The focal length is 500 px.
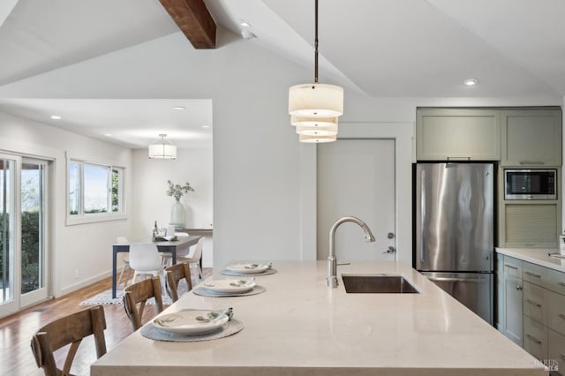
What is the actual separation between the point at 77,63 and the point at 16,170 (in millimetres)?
1818

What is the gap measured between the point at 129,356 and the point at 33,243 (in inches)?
210

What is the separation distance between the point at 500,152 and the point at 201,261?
18.1 ft

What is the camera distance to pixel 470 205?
441 centimetres

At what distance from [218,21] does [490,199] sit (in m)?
2.86

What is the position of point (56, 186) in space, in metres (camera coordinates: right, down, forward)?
(-2.94, -0.02, 6.47)

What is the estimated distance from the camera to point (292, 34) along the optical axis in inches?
148

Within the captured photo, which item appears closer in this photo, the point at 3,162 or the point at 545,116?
the point at 545,116

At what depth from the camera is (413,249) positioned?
4516mm

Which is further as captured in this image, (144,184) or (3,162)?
(144,184)

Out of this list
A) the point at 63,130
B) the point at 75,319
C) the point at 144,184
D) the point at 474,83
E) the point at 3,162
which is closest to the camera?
the point at 75,319

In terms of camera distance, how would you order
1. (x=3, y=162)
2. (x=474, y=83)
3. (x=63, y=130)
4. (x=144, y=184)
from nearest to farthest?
(x=474, y=83)
(x=3, y=162)
(x=63, y=130)
(x=144, y=184)

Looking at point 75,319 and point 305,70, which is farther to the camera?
point 305,70

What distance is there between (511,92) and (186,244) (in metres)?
4.43

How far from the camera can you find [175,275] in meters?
2.85

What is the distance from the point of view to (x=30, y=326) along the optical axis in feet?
16.5

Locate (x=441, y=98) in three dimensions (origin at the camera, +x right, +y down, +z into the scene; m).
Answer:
(1.43, -0.80, 4.48)

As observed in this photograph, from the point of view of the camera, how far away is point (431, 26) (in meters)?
3.16

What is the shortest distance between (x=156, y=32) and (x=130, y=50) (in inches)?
12.6

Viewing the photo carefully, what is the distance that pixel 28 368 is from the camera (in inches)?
149

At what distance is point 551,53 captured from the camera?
3.30 metres

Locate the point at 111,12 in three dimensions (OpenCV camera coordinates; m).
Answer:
(-1.34, -1.38, 3.92)

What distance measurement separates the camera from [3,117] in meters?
5.33
